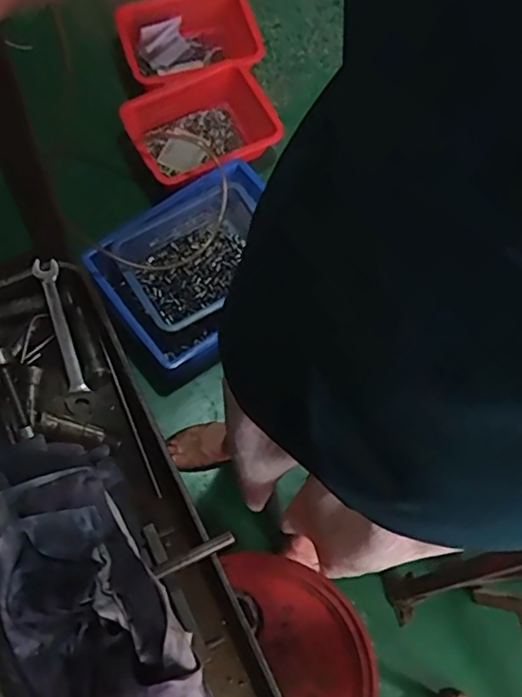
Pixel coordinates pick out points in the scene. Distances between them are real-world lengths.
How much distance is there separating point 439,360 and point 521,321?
45 mm

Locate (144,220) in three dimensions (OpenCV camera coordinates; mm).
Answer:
(-244, -261, 1283)

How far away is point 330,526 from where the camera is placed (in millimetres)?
670

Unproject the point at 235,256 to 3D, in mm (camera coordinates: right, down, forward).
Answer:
(-59, -192, 1333)

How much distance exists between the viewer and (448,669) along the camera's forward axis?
1.13m

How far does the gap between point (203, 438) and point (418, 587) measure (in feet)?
1.52

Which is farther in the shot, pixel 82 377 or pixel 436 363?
pixel 82 377

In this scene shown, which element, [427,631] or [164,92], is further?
[164,92]

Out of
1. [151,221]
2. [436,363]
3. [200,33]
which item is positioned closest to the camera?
[436,363]

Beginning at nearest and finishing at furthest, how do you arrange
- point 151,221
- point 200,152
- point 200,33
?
1. point 151,221
2. point 200,152
3. point 200,33

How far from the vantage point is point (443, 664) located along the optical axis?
1128 mm

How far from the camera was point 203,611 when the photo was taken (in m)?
0.51

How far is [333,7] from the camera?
5.581ft

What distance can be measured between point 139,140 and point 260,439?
98.3 cm

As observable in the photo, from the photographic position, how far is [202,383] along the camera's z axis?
4.248ft

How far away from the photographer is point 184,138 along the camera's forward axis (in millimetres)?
1441

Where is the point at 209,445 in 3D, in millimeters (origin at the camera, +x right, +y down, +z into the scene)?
(-102, 191, 1191)

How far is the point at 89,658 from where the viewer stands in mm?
278

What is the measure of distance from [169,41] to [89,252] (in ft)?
2.06

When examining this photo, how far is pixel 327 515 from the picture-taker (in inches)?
25.92

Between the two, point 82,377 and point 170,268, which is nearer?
point 82,377

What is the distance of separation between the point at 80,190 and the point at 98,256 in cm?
13.2

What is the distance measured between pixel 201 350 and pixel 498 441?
3.063ft
